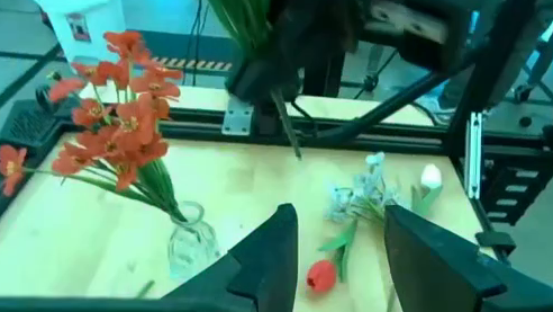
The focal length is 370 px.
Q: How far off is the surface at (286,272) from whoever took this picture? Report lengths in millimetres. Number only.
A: 81
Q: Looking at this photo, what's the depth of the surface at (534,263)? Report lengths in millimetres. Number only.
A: 1538
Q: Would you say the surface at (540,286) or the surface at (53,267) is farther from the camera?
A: surface at (53,267)
